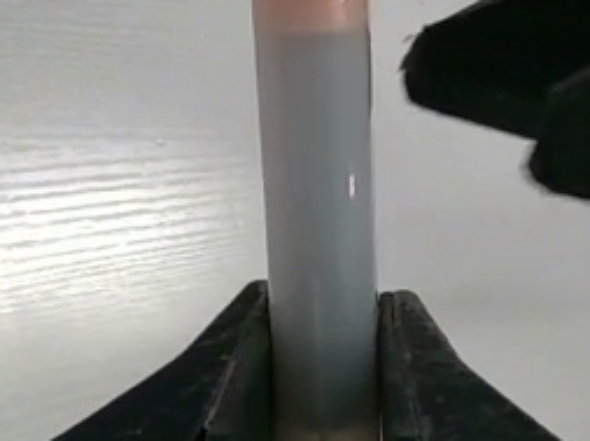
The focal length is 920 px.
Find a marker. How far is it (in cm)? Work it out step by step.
Position in the image: (311, 33)
Endpoints: (263, 167), (370, 162)
Apparent span = √((370 − 263)² + (167 − 162)²) = 107 px
Real span ≈ 1.3 cm
Depth = focal length × real span / apparent span = 920 × 1.3 / 107 = 11.2 cm
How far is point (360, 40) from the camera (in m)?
0.109
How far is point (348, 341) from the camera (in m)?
0.113
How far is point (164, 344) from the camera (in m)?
0.291
